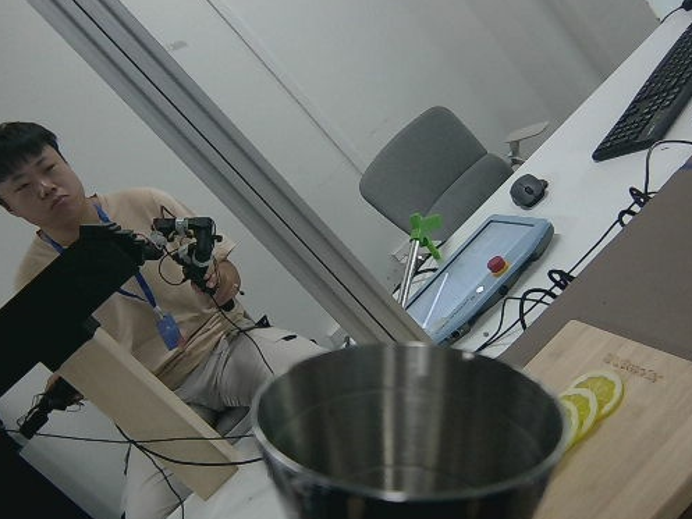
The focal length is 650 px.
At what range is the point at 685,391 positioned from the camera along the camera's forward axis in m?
0.50

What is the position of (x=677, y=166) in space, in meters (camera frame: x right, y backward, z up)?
(0.509, -0.995, 0.143)

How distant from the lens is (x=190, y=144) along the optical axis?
61.4 cm

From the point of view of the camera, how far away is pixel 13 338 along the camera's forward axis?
1.18 m

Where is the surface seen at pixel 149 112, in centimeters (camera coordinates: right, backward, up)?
(-18.3, -60.2, 13.8)

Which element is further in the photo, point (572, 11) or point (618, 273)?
point (572, 11)

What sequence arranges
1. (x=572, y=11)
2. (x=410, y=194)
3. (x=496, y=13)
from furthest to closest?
(x=496, y=13) → (x=572, y=11) → (x=410, y=194)

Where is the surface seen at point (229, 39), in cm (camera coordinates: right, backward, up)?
(-45.5, -250.9, 85.6)

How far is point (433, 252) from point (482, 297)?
318 mm

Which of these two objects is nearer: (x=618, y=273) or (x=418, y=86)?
(x=618, y=273)

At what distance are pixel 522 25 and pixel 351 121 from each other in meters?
0.80

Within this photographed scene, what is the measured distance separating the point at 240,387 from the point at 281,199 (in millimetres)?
1061

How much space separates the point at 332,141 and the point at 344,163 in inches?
4.12

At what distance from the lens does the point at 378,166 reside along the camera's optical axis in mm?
2086

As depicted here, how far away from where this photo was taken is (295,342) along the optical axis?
5.086 ft

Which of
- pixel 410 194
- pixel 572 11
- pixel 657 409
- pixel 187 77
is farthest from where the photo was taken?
pixel 572 11

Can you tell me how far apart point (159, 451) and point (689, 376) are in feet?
3.33

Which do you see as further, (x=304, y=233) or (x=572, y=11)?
(x=572, y=11)

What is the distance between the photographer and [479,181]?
213.3 centimetres

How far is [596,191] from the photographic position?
1133mm

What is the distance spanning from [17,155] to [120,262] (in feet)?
1.79

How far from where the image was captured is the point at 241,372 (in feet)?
5.25

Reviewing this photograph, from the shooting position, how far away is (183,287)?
5.645ft
